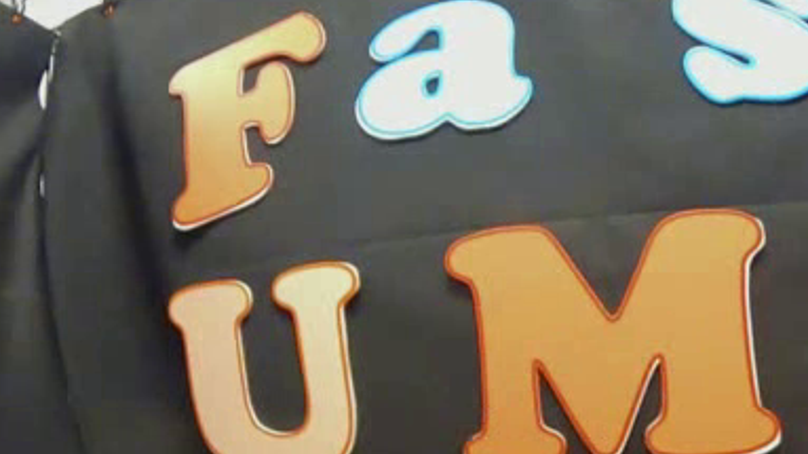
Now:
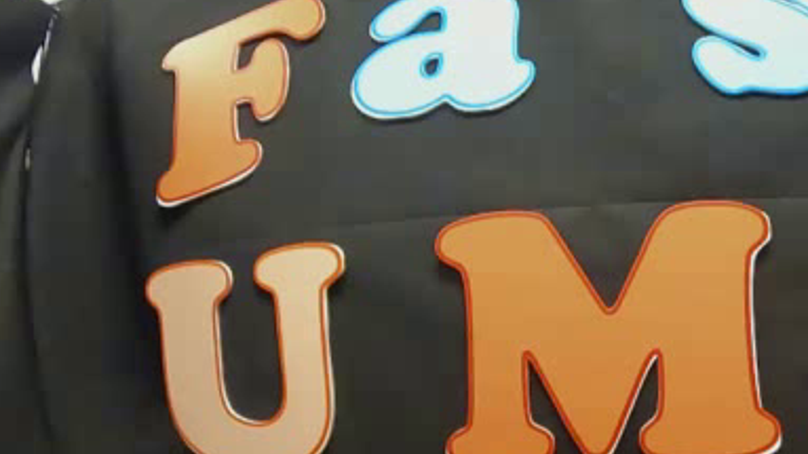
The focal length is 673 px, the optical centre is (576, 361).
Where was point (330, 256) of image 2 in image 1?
[344, 274]
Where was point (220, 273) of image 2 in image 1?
[239, 293]
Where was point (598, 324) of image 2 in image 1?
[602, 331]
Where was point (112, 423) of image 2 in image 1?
[143, 439]
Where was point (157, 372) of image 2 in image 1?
[184, 390]
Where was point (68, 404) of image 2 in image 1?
[99, 421]
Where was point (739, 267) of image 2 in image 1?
[736, 271]
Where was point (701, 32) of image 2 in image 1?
[691, 42]
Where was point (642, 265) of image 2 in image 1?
[642, 273]
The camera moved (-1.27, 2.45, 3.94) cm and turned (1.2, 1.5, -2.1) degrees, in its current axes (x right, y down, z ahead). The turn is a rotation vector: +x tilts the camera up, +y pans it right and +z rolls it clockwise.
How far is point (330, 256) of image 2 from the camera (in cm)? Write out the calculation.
In image 1: (344, 274)
Lens distortion: too large to triangulate
Depth ≈ 78.0 cm
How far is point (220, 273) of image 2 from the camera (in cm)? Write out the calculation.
In image 1: (239, 293)
Lens distortion: too large to triangulate
Depth ≈ 81.4 cm
